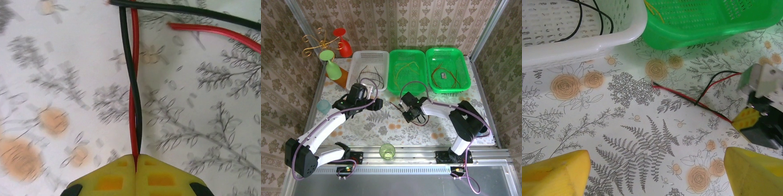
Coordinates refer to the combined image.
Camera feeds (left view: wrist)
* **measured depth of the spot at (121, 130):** 4.1 in
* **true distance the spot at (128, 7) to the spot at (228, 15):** 2.0 in
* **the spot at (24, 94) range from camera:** 4.2 in
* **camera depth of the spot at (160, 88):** 3.8 in
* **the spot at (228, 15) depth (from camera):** 3.3 in
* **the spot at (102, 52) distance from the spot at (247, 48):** 3.0 in
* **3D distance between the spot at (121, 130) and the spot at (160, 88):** 1.3 in
